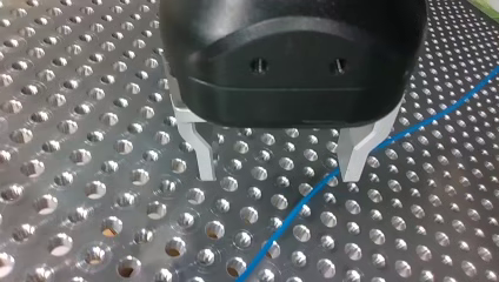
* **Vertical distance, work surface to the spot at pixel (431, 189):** 0.0 centimeters.
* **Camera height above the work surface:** 14.9 centimeters.
